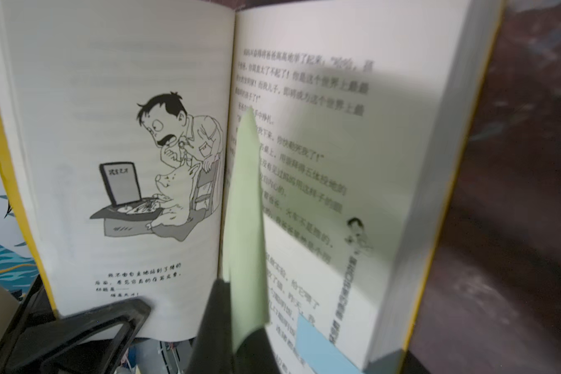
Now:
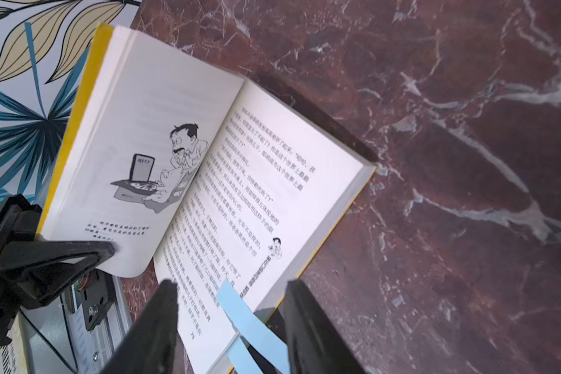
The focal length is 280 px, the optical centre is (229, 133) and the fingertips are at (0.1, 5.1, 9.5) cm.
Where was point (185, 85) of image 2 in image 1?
[123, 35]
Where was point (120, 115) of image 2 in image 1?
[45, 114]
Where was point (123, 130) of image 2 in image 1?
[64, 136]
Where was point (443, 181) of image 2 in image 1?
out of view
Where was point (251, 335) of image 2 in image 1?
out of view
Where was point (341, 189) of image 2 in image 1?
[445, 66]
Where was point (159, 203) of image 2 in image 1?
[177, 226]
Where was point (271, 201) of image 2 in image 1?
[322, 158]
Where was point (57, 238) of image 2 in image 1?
[73, 310]
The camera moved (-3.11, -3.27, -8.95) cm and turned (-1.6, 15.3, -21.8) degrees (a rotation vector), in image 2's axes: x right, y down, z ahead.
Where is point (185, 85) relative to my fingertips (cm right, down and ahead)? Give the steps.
Match in image 1: (123, 35)
Lens distortion: small
Corrected for the turn = (123, 35) rotated by (1.6, -15.3, 21.8) degrees = (81, -40)
Disparity in y = -40 − 85 = -125 px
Pixels from centre = -40 − 133 = -173 px
Depth = (focal length × move down − pixels from centre × move ahead) ÷ disparity = (280 × (-3.27) − (-173) × (-8.95)) ÷ (-125) = (-915.6 − 1548.35) ÷ (-125) = -2463.95 ÷ (-125) = 19.7 cm
Right of the camera ≈ -3.1 cm
Down from the camera ≈ -3.1 cm
From the fingertips = (right, down, depth) − fingertips = (-3.1, -3.1, 19.7) − (0.1, 5.1, 9.5) = (-3.2, -8.2, 10.2) cm
Between the fingers? no
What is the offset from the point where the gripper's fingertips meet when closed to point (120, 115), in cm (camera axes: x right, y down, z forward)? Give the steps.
Match in image 1: (45, 114)
Lens distortion: small
Corrected for the turn = (45, 114) rotated by (1.6, -15.3, 21.8) degrees = (-58, -1)
Disparity in x = -58 − 120 = -178 px
Pixels from centre = -58 − 229 = -287 px
Depth = (focal length × move right − pixels from centre × move ahead) ÷ disparity = (280 × (-3.11) − (-287) × (-8.95)) ÷ (-178) = (-870.8 − 2568.65) ÷ (-178) = -3439.45 ÷ (-178) = 19.3 cm
Right of the camera = (x − centre x) × depth ÷ focal length = (120 − 229) × 19.3 ÷ 280 = -7.5 cm
Down from the camera = (y − centre y) × depth ÷ focal length = (115 − 133) × 19.3 ÷ 280 = -1.2 cm
From the fingertips = (right, down, depth) − fingertips = (-7.5, -1.2, 19.3) − (0.1, 5.1, 9.5) = (-7.6, -6.3, 9.8) cm
Between the fingers? no
